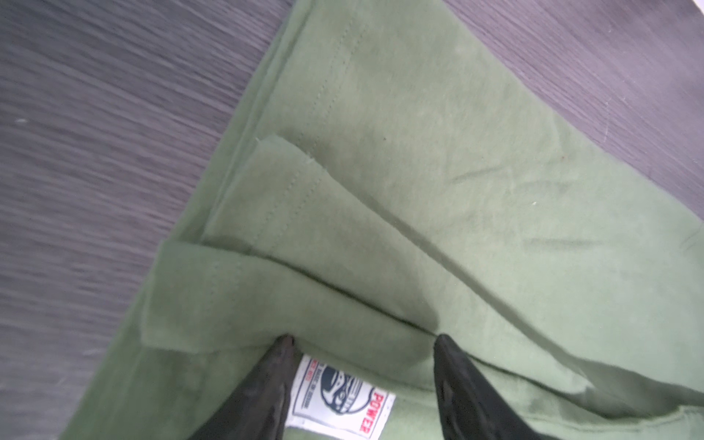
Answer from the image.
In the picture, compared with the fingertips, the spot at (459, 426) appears lower.
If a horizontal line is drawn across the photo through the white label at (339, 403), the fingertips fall above it.
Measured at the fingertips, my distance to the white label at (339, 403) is 2 cm.
